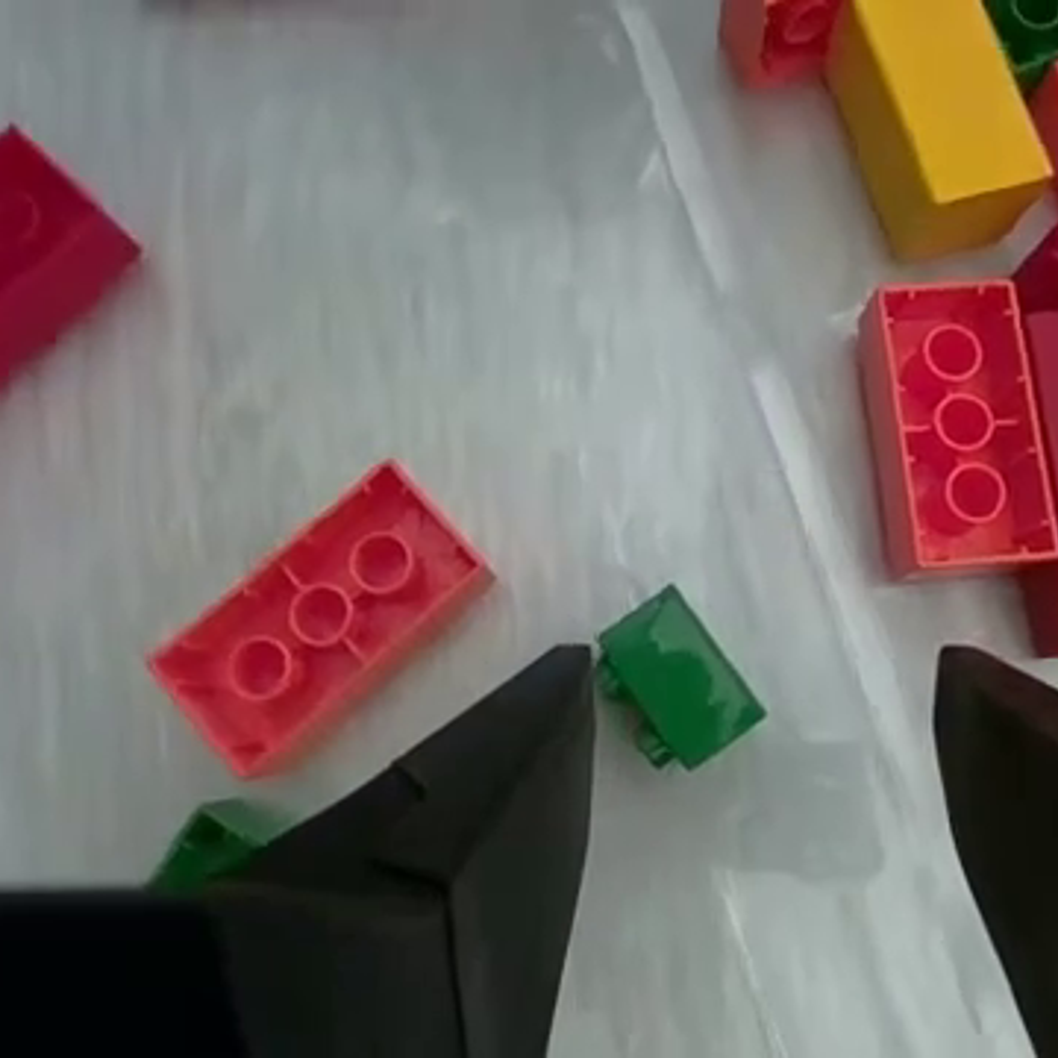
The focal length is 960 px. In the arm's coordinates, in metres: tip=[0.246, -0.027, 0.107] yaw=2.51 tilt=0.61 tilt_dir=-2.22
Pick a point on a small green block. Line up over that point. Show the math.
Small green block: at (680, 674)
Where the gripper would land: (719, 722)
Error right in the image ≈ -0.006 m
Error up in the image ≈ 0.009 m
Image right, in the arm's axes = (cos(yaw), sin(yaw)) = (cos(2.51), sin(2.51)) = (-0.807, 0.590)
Image up, in the arm's axes = (-sin(yaw), cos(yaw)) = (-0.590, -0.807)
Move = error right × image right + error up × image up = -0.006 × (-0.807, 0.590) + 0.009 × (-0.590, -0.807) = (0.000, -0.011) m
New position = tip + move = (0.246, -0.027) + (0.000, -0.011) = (0.246, -0.038) m
Length of the move = √(0.000² + (-0.011)²) = 0.011 m
Lined up to begin with (within 0.02 m)? 0.011 < 0.02, so yes
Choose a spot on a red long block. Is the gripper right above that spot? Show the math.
Red long block: at (318, 615)
Where the gripper would land: (719, 722)
Error right in the image ≈ -0.082 m
Error up in the image ≈ 0.022 m
Image right, in the arm's axes = (cos(yaw), sin(yaw)) = (cos(2.51), sin(2.51)) = (-0.807, 0.590)
Image up, in the arm's axes = (-sin(yaw), cos(yaw)) = (-0.590, -0.807)
Move = error right × image right + error up × image up = -0.082 × (-0.807, 0.590) + 0.022 × (-0.590, -0.807) = (0.053, -0.066) m
New position = tip + move = (0.246, -0.027) + (0.053, -0.066) = (0.299, -0.093) m
Length of the move = √(0.053² + (-0.066)²) = 0.085 m
Lined up (within 0.02 m)? 0.085 ≥ 0.02, so no
